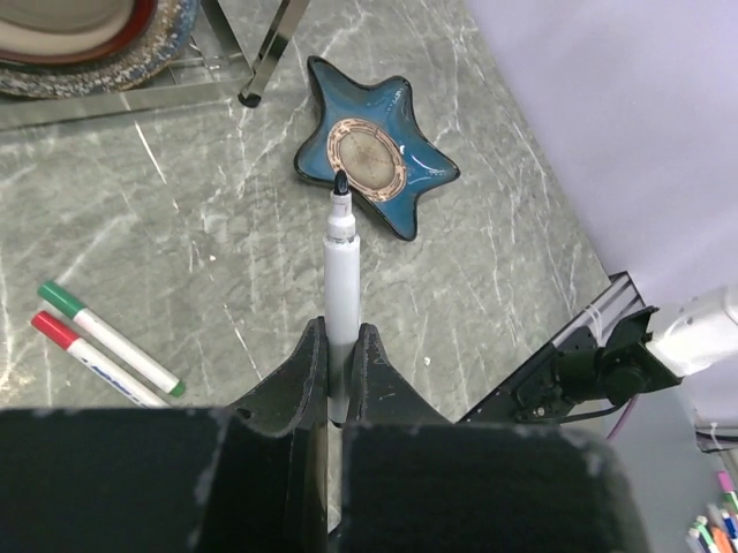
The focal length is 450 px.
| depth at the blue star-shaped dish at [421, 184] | 52.4 centimetres |
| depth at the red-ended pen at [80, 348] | 31.4 centimetres |
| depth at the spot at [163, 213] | 38.3 centimetres |
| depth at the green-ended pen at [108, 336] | 32.6 centimetres |
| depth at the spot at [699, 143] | 63.4 centimetres |
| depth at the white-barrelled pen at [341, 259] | 11.2 centimetres |
